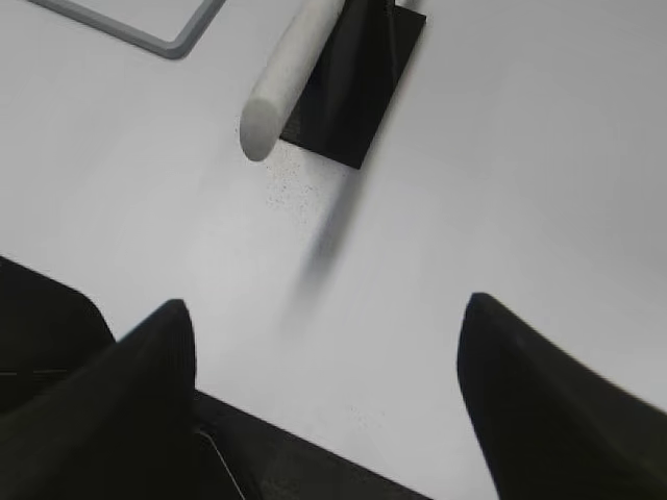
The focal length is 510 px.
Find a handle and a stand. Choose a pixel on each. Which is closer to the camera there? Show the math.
Handle: at (287, 73), depth ~ 23.0 cm
Stand: at (354, 94), depth ~ 39.1 cm
Comparison: 23.0 < 39.1
Closer to the camera: handle
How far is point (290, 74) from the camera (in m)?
0.23
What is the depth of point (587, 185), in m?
0.39
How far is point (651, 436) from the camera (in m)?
0.07
